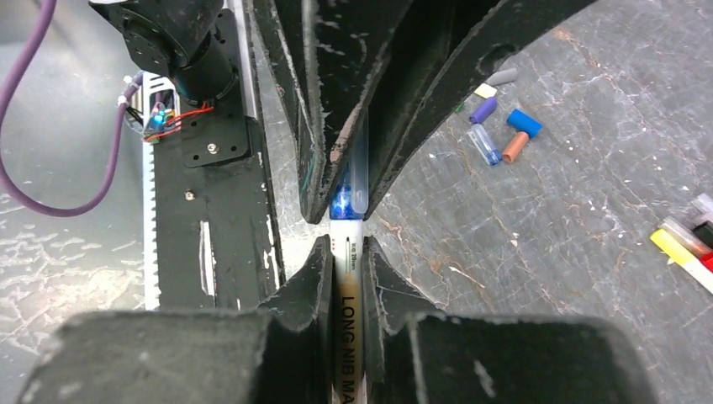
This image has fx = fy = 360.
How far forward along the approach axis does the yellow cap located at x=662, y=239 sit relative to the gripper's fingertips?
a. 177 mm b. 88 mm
b. 88 mm
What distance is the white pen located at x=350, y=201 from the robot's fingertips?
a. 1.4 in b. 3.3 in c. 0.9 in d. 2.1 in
a. 1.4 in
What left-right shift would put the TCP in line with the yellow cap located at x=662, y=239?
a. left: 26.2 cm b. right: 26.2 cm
b. right: 26.2 cm
